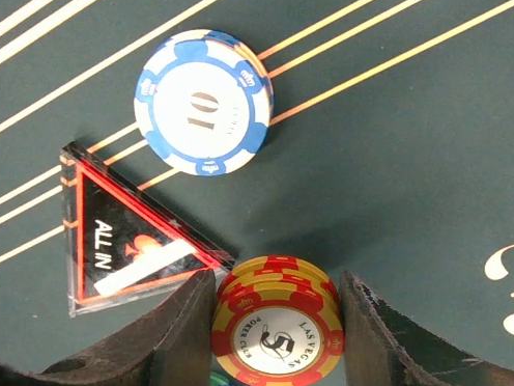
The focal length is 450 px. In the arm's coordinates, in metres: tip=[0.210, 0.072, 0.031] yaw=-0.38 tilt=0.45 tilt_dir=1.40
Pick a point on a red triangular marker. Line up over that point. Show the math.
Red triangular marker: pixel (138, 251)
Where the gripper would land: (277, 306)
Gap right in the image ≈ -0.052 m
Gap up in the image ≈ 0.011 m
Image right, in the arm's axes = (cos(yaw), sin(yaw)) = (cos(-0.38), sin(-0.38)) = (0.929, -0.371)
Image up, in the arm's axes = (-sin(yaw), cos(yaw)) = (0.371, 0.929)
Move = gap right · image right + gap up · image up = -0.052 · (0.929, -0.371) + 0.011 · (0.371, 0.929) = (-0.044, 0.030) m
New position = tip + move = (0.210, 0.072) + (-0.044, 0.030) = (0.166, 0.102) m
Distance to move = √((-0.044)² + 0.030²) = 0.053 m
Lined up already (within 0.02 m)? 0.053 ≥ 0.02, so no
